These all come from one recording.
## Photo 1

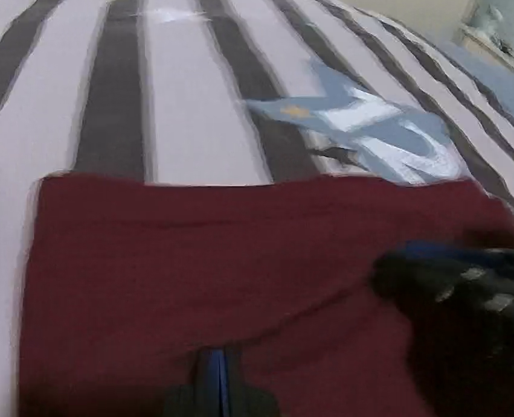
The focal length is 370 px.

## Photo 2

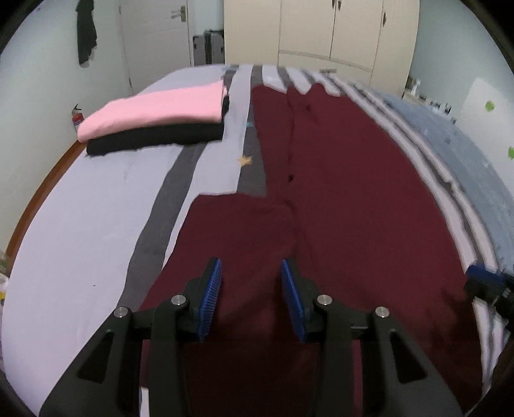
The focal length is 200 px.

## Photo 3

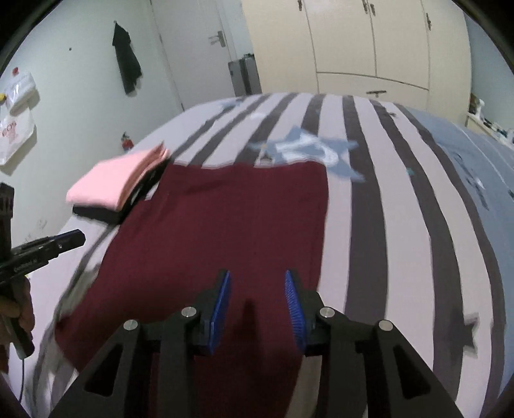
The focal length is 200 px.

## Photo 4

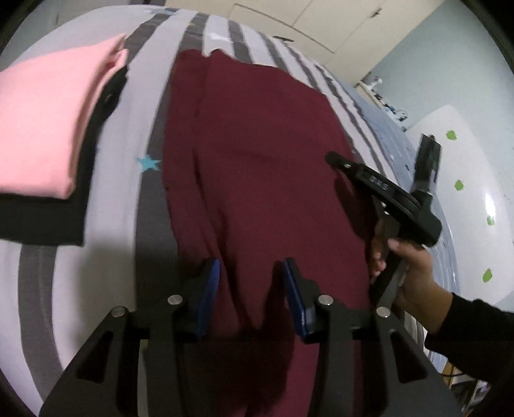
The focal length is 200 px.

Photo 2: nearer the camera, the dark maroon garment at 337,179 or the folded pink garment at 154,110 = The dark maroon garment.
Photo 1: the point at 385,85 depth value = 0.330 m.
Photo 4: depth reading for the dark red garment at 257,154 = 0.173 m.
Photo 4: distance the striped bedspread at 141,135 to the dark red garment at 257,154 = 0.102 m.
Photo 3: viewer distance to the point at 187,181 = 0.295 m.
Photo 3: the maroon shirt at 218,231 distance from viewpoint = 0.218 m.
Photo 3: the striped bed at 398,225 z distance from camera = 0.187 m.
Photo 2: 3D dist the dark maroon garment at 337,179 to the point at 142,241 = 0.218 m.
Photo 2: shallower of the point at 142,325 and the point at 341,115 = The point at 142,325.
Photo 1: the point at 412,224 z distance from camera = 0.188 m.
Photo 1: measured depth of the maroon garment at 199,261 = 0.139 m.
